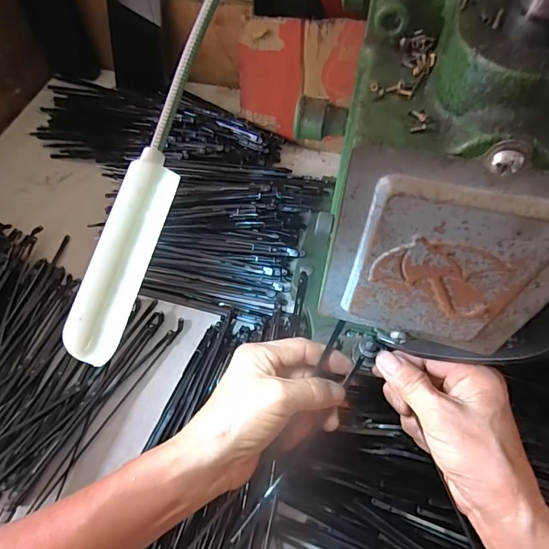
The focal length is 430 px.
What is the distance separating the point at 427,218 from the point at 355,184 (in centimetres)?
2.8

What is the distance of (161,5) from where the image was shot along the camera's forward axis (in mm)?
513

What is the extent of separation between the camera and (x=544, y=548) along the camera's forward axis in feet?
0.754

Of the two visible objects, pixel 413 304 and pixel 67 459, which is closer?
pixel 413 304

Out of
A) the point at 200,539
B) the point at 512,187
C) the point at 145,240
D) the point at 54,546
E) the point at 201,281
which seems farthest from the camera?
the point at 201,281

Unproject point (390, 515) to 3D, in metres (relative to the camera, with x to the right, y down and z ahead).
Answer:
(0.080, 0.168, 0.305)

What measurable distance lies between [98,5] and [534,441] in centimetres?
65.3

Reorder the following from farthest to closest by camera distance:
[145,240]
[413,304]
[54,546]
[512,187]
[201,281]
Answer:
[201,281] > [54,546] > [413,304] > [145,240] > [512,187]

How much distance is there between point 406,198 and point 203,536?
0.272m

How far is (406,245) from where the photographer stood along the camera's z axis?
0.166m

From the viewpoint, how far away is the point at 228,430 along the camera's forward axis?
0.791 feet

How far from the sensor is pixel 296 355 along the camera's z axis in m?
0.296

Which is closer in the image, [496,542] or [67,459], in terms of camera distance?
[496,542]

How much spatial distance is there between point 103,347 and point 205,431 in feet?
0.355

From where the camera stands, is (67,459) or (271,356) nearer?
(271,356)

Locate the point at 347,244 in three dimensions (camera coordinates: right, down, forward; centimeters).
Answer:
(3.0, -1.3, 18.2)

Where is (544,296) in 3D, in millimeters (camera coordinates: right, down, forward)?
(107, 9, 179)

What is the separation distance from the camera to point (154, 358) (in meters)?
0.371

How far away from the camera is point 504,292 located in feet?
0.579

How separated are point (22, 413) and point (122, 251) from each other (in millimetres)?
260

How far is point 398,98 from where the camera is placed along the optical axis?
0.490ft

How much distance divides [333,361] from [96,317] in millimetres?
186

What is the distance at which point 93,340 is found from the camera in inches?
6.09
